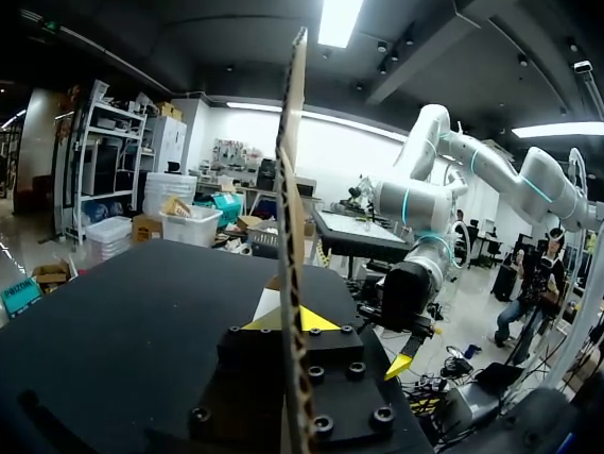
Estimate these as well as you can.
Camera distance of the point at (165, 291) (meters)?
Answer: Approx. 0.396 meters
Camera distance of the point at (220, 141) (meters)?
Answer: Approx. 4.742 meters
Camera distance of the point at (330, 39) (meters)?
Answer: Approx. 1.571 meters
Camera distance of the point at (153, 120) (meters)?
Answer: Approx. 3.041 meters
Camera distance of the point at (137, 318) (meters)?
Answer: Approx. 0.287 meters
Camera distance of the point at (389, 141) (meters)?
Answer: Approx. 4.949 meters
